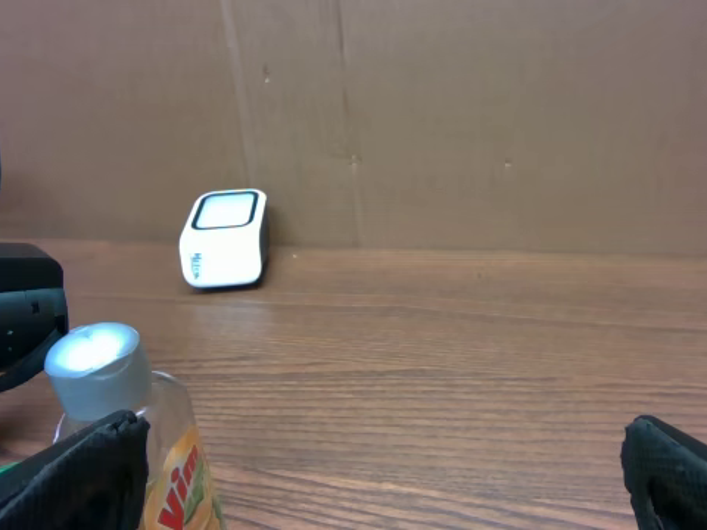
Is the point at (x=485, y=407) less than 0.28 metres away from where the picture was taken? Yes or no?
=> No
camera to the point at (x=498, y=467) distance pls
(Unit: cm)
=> 30.6 centimetres
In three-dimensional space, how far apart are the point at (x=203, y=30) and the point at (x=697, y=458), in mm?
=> 655 millimetres
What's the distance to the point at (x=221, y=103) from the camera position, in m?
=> 0.627 metres
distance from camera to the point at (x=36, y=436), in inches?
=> 14.9 inches
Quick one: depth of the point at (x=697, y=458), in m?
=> 0.071 metres
